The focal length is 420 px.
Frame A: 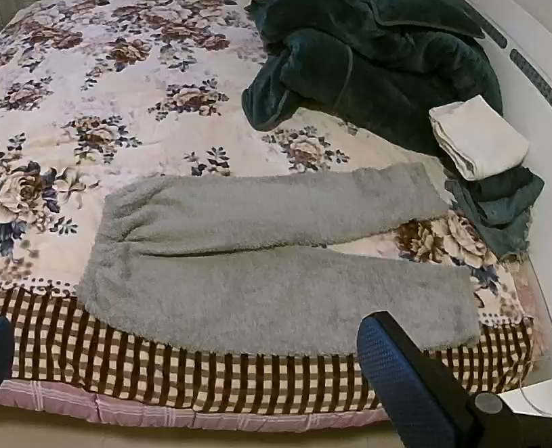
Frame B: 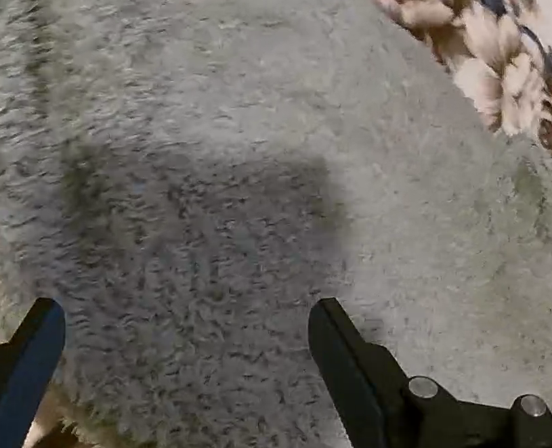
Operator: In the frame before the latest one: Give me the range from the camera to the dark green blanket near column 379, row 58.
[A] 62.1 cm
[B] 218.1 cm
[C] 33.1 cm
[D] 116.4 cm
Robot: [D] 116.4 cm
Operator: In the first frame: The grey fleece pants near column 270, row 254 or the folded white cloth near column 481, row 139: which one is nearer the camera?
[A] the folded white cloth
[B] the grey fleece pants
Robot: [B] the grey fleece pants
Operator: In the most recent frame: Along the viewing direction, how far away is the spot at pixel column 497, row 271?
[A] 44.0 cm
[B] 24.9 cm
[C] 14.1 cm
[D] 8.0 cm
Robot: [B] 24.9 cm
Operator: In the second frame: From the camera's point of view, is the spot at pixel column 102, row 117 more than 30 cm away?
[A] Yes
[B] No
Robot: [B] No
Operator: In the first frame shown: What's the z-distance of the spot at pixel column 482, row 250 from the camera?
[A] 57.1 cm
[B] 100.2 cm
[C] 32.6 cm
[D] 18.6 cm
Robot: [B] 100.2 cm
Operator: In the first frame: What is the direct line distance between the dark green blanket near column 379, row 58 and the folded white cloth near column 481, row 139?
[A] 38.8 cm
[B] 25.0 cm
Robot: [A] 38.8 cm
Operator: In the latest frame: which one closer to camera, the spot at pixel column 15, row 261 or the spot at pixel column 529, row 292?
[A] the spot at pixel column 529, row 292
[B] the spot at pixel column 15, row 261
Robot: [B] the spot at pixel column 15, row 261
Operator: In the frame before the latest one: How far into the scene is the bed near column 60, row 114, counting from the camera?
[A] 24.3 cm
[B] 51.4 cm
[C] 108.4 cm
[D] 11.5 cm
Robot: [C] 108.4 cm
